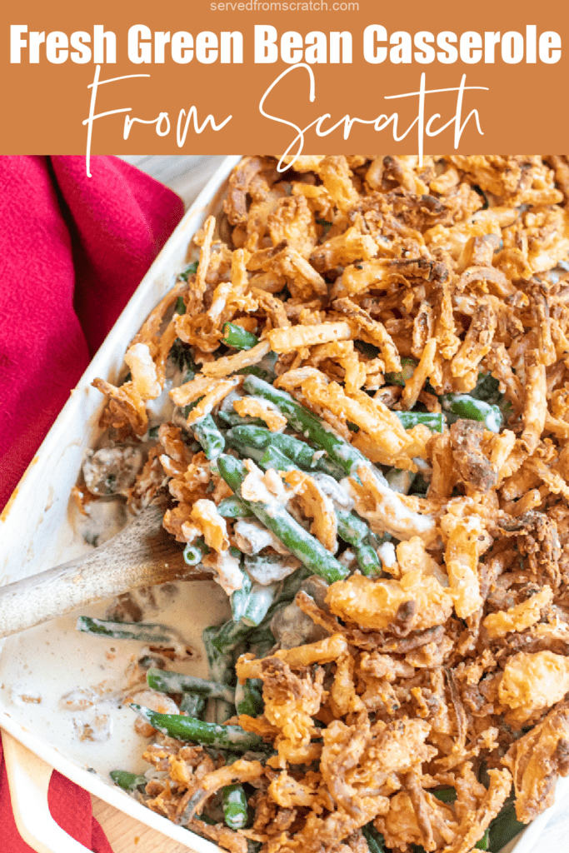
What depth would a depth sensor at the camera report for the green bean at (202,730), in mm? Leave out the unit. 404
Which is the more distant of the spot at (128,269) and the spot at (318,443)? spot at (128,269)
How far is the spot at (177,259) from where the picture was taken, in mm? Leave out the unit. 475
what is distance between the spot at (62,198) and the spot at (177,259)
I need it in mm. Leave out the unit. 81
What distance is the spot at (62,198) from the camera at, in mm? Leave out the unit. 512
